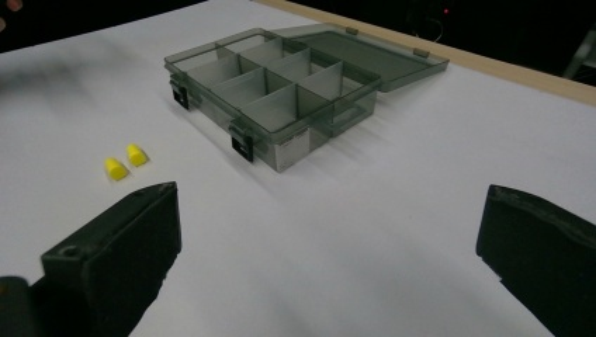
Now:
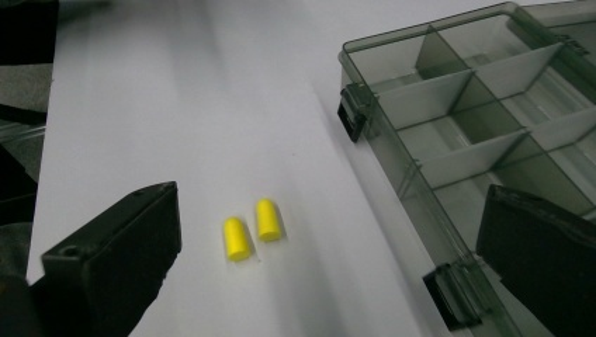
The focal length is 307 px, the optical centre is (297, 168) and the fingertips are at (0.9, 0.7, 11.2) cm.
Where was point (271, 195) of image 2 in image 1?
[135, 142]
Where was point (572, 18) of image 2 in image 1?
[303, 34]
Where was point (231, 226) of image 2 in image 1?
[109, 162]
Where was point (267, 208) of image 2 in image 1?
[134, 147]
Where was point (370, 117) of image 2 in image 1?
[187, 87]
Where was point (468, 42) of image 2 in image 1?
[248, 52]
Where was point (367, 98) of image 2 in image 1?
[182, 76]
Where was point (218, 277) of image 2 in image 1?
[104, 190]
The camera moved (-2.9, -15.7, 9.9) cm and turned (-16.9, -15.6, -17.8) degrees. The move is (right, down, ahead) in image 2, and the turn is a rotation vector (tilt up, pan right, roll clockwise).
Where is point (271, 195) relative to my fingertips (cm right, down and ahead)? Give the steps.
Same point in image 1: (135, 142)
Lens distortion: small
Without the rotation = (135, 142) rotated by (16.9, 15.6, 17.8) degrees = (249, 17)
Shift in y = 17 - 195 = -178 px
Pixels from centre = 17 - 168 = -151 px
Depth = (focal length × move down - pixels from centre × move ahead) / shift = (307 × (-15.7) - (-151) × 9.9) / (-178) = (-4819.9 - (-1494.9)) / (-178) = -3325 / (-178) = 18.7 cm
Right of the camera = (x - centre x) × depth / focal length = (271 - 297) × 18.7 / 307 = -1.6 cm
Down from the camera = (y - centre y) × depth / focal length = (195 - 168) × 18.7 / 307 = 1.6 cm
Offset = (right, down, depth) - fingertips = (-1.6, 1.6, 18.7) - (0.9, 0.7, 11.2) = (-2.5, 0.9, 7.5) cm
If I closed now, would that point be between the fingertips? no
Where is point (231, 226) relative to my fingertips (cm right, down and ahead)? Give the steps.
Same point in image 1: (109, 162)
Lens distortion: small
Without the rotation = (109, 162) rotated by (16.9, 15.6, 17.8) degrees = (224, 32)
Shift in y = 32 - 226 = -194 px
Pixels from centre = 32 - 168 = -136 px
Depth = (focal length × move down - pixels from centre × move ahead) / shift = (307 × (-15.7) - (-136) × 9.9) / (-194) = (-4819.9 - (-1346.4)) / (-194) = -3473.5 / (-194) = 17.9 cm
Right of the camera = (x - centre x) × depth / focal length = (231 - 297) × 17.9 / 307 = -3.8 cm
Down from the camera = (y - centre y) × depth / focal length = (226 - 168) × 17.9 / 307 = 3.4 cm
Offset = (right, down, depth) - fingertips = (-3.8, 3.4, 17.9) - (0.9, 0.7, 11.2) = (-4.7, 2.7, 6.7) cm
If I closed now, would that point be between the fingertips? no
